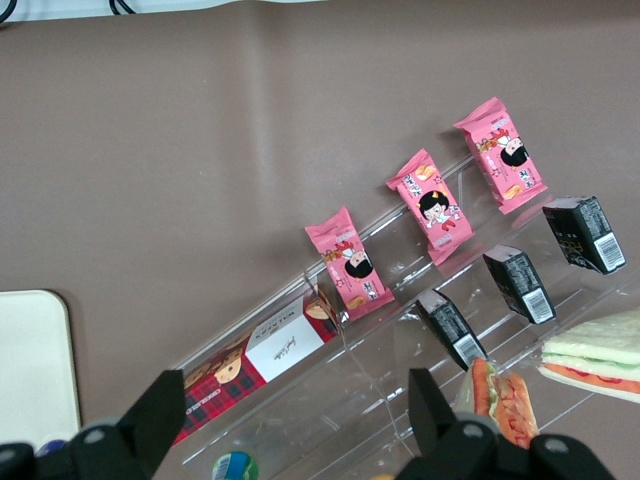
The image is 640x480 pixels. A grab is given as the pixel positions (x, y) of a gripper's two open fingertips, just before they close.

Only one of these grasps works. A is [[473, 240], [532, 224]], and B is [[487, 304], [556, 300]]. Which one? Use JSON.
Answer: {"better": "B", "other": "slips"}

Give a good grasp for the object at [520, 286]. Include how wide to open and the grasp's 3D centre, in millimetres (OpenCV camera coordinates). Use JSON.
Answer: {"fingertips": [[476, 285], [552, 282]], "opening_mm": 79, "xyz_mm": [194, 44, 391]}

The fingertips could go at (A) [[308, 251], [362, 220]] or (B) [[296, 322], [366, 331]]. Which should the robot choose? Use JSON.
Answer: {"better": "A", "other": "misses"}

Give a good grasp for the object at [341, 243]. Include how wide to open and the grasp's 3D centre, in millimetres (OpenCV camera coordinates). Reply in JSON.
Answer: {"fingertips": [[318, 267], [370, 244]], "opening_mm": 68, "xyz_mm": [24, 19, 462]}

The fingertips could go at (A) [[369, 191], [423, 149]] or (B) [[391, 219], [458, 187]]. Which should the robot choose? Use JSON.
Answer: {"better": "B", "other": "off_balance"}

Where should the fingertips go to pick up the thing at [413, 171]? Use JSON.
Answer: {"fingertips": [[401, 229], [453, 186]]}

